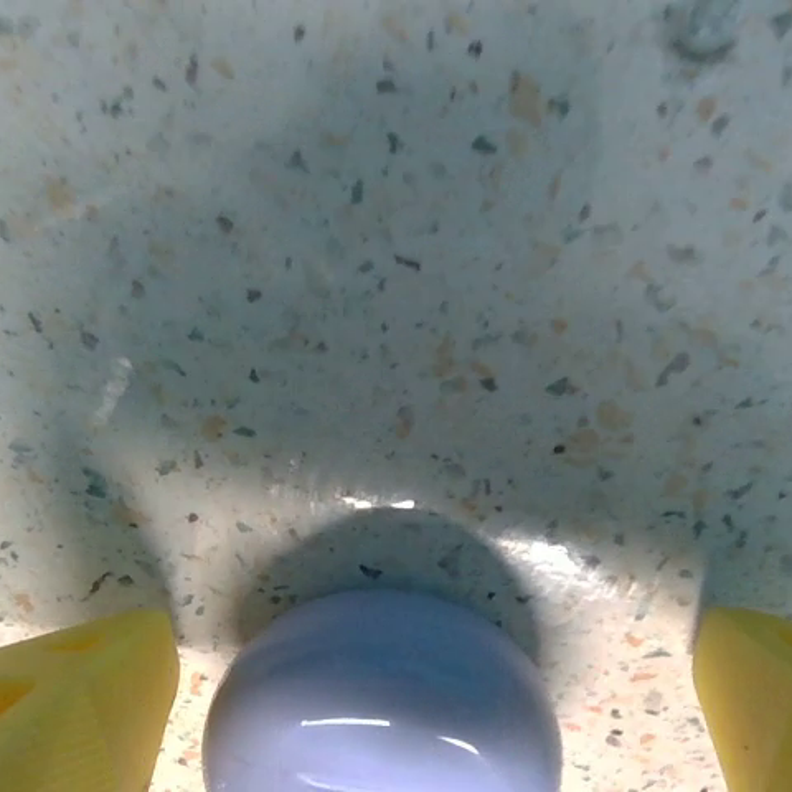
Q: What's the fingertip-to-target distance if the target is the lavender round charging case at column 381, row 702? (Unit: cm) Number only.
A: 1.5
